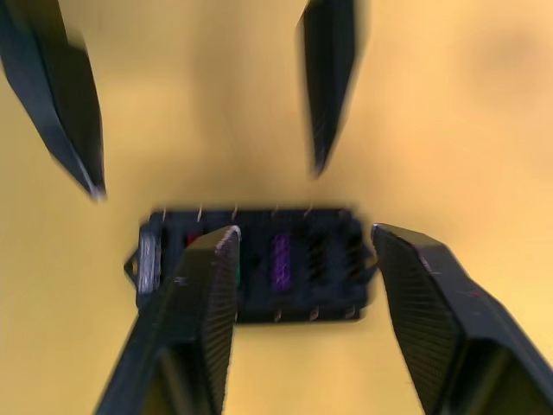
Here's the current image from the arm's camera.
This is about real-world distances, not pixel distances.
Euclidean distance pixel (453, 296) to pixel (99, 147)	10.9 centimetres.
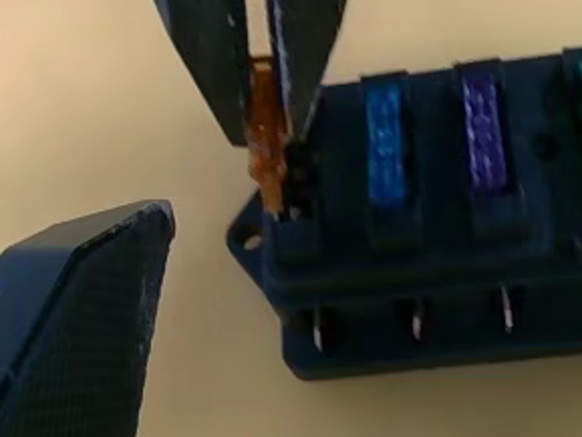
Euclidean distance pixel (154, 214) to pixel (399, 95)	4.2 centimetres.
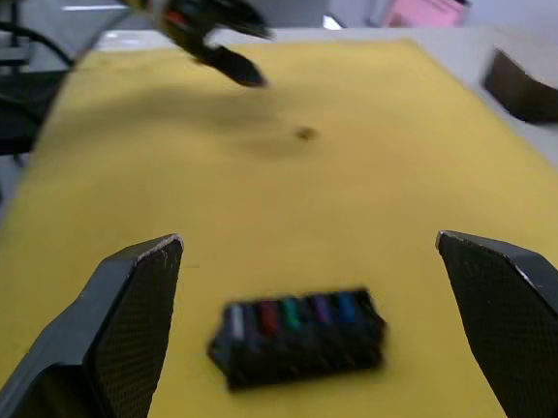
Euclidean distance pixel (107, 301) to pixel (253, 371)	15.9 centimetres.
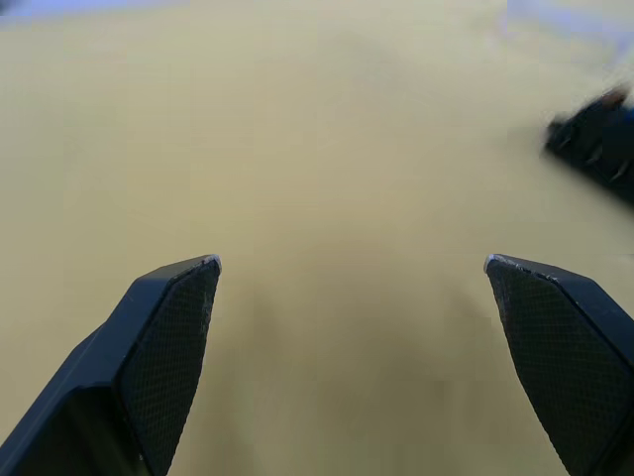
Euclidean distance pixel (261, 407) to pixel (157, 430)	3.5 centimetres.
